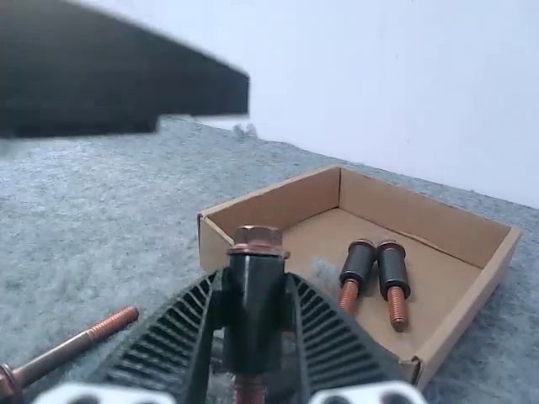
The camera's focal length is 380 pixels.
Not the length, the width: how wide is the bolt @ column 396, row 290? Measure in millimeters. About 17mm across.
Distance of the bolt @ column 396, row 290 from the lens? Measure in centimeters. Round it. Depth: 23cm.
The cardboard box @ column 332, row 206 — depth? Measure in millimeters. The depth is 329mm.
